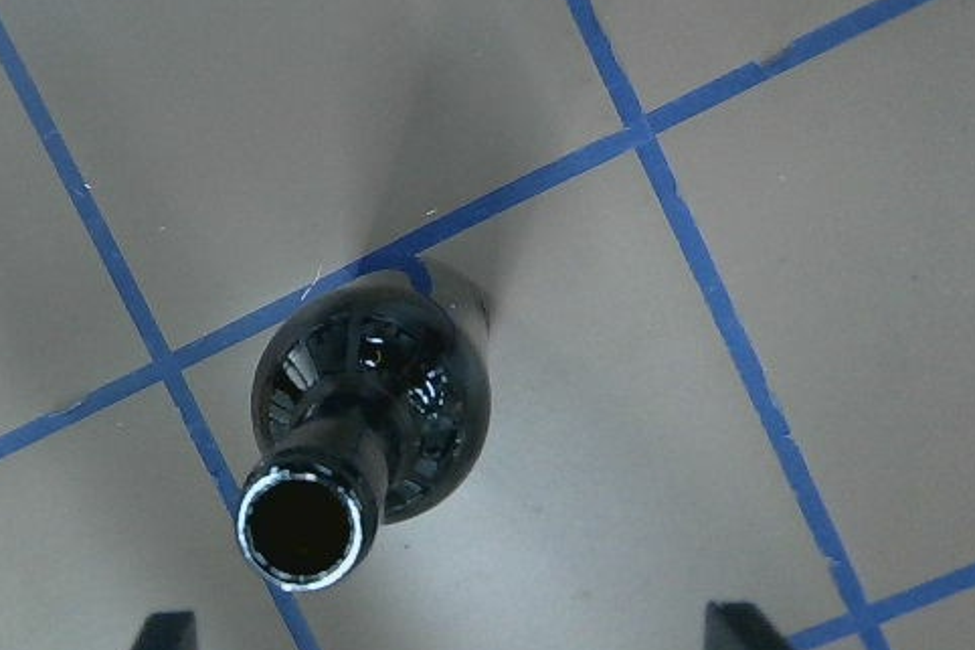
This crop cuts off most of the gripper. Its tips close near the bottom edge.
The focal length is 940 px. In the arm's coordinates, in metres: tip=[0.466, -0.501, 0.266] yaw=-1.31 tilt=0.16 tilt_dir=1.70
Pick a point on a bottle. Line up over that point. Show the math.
Bottle: at (369, 458)
Where the gripper would land: (480, 461)
Gap right in the picture ≈ -0.019 m
Gap up in the picture ≈ 0.021 m
Picture right, in the arm's axes = (cos(yaw), sin(yaw)) = (cos(-1.31), sin(-1.31)) = (0.258, -0.966)
Picture up, in the arm's axes = (-sin(yaw), cos(yaw)) = (0.966, 0.258)
Move = gap right * picture right + gap up * picture up = -0.019 * (0.258, -0.966) + 0.021 * (0.966, 0.258) = (0.015, 0.024) m
Goal = tip + move = (0.466, -0.501) + (0.015, 0.024) = (0.481, -0.477) m
Distance to move = sqrt(0.015^2 + 0.024^2) = 0.028 m
Lined up already (within 0.02 m)? 0.028 >= 0.02, so no
